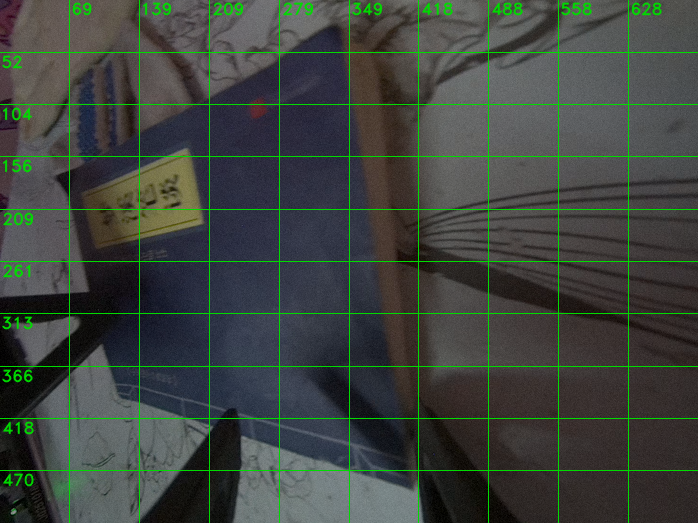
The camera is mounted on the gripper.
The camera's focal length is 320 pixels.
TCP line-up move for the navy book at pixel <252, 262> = 0.03 meters to the left / 0.03 meters up
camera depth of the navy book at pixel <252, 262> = 0.12 meters
